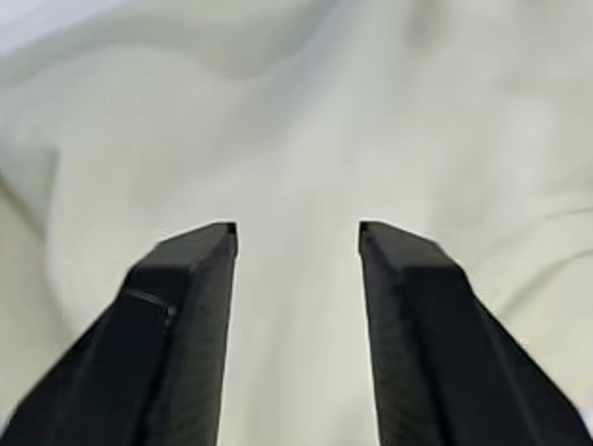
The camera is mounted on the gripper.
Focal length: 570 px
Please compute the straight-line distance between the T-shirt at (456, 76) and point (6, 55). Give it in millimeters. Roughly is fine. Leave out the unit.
190
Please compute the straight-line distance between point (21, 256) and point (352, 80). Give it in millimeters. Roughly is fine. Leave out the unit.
141
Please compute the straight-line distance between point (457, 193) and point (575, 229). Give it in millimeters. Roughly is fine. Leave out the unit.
45
